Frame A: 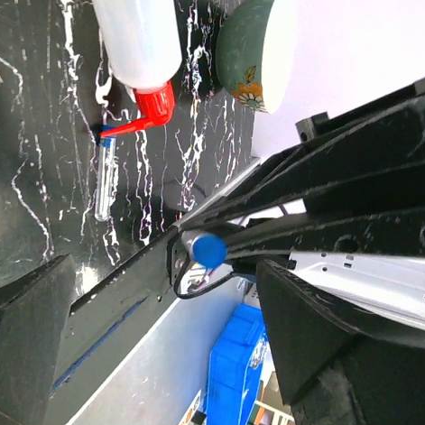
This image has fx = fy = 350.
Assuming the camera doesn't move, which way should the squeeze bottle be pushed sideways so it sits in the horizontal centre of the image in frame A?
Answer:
right
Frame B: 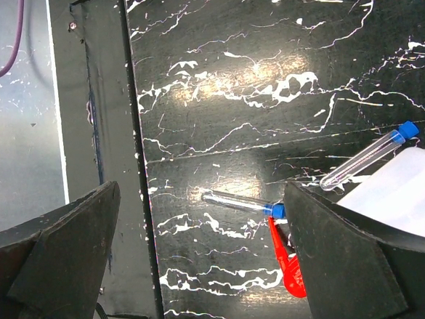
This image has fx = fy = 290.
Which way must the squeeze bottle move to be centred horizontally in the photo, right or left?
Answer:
left
